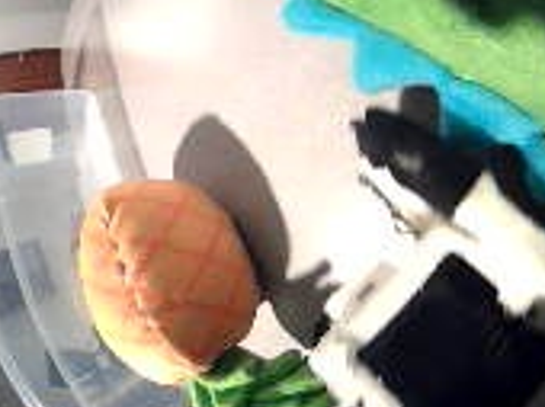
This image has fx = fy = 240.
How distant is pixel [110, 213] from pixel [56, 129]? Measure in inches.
approximately 8.5 in
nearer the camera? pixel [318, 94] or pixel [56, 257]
pixel [318, 94]
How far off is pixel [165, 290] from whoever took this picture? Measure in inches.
approximately 3.3 in
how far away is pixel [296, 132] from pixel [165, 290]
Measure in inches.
approximately 3.2 in
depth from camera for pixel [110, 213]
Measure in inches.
approximately 3.6 in
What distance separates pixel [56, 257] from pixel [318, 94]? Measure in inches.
approximately 9.6 in
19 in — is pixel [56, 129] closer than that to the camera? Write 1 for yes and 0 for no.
1
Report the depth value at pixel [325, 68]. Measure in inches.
approximately 3.3 in
